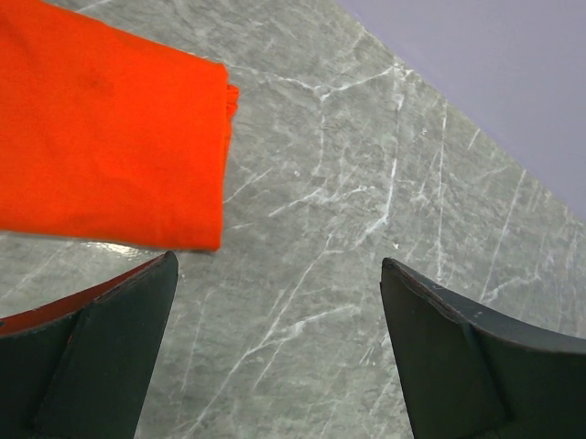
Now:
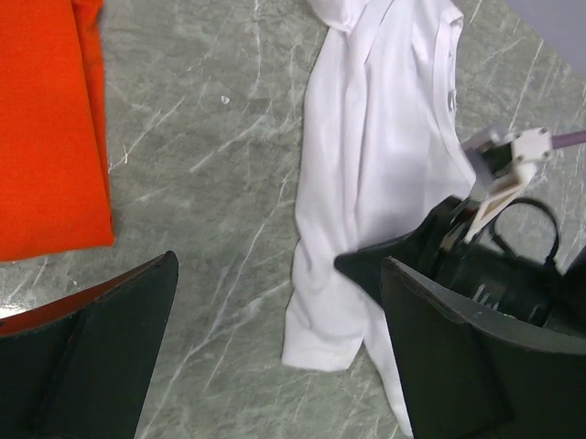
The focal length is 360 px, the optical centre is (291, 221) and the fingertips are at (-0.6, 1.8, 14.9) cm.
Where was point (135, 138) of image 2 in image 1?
[238, 187]
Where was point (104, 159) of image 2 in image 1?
[220, 195]
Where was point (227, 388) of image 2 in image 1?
[269, 392]
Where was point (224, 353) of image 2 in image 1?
[271, 360]
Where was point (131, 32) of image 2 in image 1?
[248, 125]
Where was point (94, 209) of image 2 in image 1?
[213, 223]
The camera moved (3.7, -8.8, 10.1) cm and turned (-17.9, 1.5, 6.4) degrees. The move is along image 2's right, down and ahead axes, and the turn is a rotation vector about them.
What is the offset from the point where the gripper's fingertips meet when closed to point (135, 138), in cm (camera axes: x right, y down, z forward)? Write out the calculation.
Same point in image 1: (238, 187)
Lens distortion: small
Without the rotation = (238, 187) rotated by (17.9, -1.5, -6.4) degrees = (213, 73)
Disparity in x = 213 − 135 = 78 px
Pixels from centre = 213 − 291 = -78 px
Depth = (focal length × move right − pixels from centre × move ahead) ÷ disparity = (360 × 3.7 − (-78) × 10.1) ÷ 78 = (1332 − (-787.8)) ÷ 78 = 2119.8 ÷ 78 = 27.2 cm
Right of the camera ≈ -11.9 cm
Down from the camera ≈ -6.4 cm
From the fingertips = (right, down, depth) − fingertips = (-11.9, -6.4, 27.2) − (-0.6, 1.8, 14.9) = (-11.3, -8.2, 12.3) cm
If I closed now, would that point be between the fingertips? no
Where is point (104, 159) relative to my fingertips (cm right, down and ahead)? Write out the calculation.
Same point in image 1: (220, 195)
Lens distortion: small
Without the rotation = (220, 195) rotated by (17.9, -1.5, -6.4) degrees = (195, 85)
Disparity in x = 195 − 104 = 91 px
Pixels from centre = 195 − 291 = -96 px
Depth = (focal length × move right − pixels from centre × move ahead) ÷ disparity = (360 × 3.7 − (-96) × 10.1) ÷ 91 = (1332 − (-969.6)) ÷ 91 = 2301.6 ÷ 91 = 25.3 cm
Right of the camera ≈ -13.3 cm
Down from the camera ≈ -4.4 cm
From the fingertips = (right, down, depth) − fingertips = (-13.3, -4.4, 25.3) − (-0.6, 1.8, 14.9) = (-12.7, -6.2, 10.4) cm
If I closed now, would that point be between the fingertips? no
